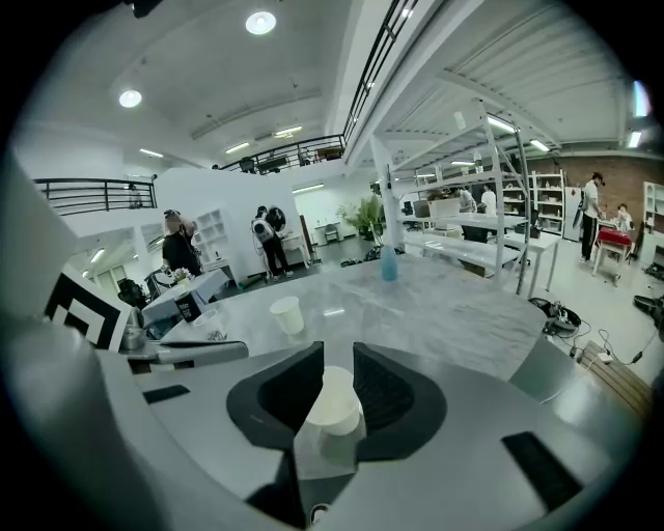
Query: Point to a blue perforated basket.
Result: no blue perforated basket in this image
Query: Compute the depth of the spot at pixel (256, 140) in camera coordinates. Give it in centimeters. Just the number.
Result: 480.3
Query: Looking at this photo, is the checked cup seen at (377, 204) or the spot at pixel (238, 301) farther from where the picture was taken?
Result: not in the image
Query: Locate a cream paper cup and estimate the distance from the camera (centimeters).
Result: (287, 314), 33.4 centimeters
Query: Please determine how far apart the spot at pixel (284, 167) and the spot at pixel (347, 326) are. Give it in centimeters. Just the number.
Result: 577.2
